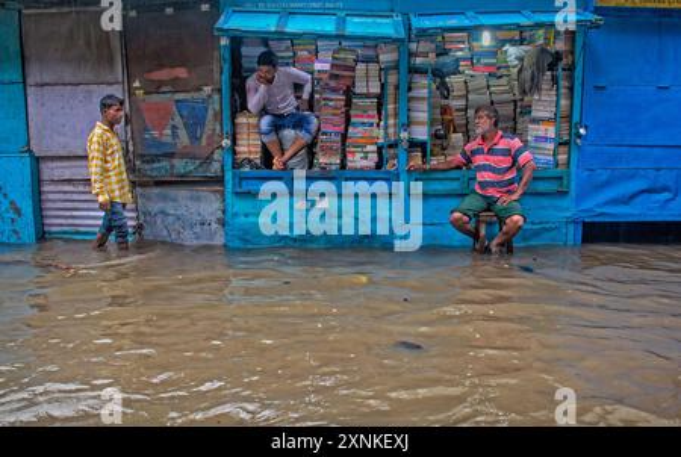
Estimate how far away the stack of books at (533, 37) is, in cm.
712.5
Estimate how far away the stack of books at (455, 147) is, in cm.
722.7
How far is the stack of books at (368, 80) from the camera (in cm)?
703.9
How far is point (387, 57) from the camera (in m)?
6.941
